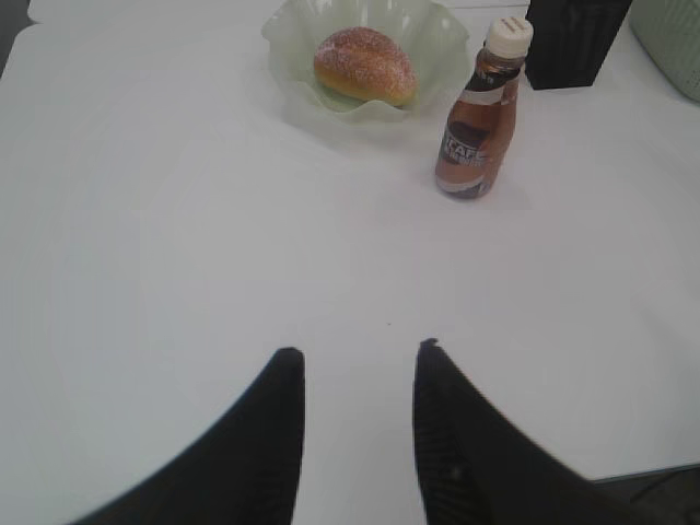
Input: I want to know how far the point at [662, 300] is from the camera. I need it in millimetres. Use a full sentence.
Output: Relative to the camera, the point at [662, 300] sits at a depth of 444 millimetres.
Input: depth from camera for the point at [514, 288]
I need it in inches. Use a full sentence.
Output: In this image, the depth of the point at [514, 288] is roughly 17.5 inches.
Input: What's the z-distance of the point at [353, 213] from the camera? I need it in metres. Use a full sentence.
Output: The point at [353, 213] has a depth from the camera of 0.484 metres.
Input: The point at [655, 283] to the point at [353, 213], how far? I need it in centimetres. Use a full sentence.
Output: A string stretched from the point at [655, 283] to the point at [353, 213] would measure 26.0 centimetres.
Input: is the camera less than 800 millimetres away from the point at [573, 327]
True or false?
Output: True
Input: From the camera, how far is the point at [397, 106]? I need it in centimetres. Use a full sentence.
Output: The camera sees the point at [397, 106] at a depth of 54.6 centimetres.
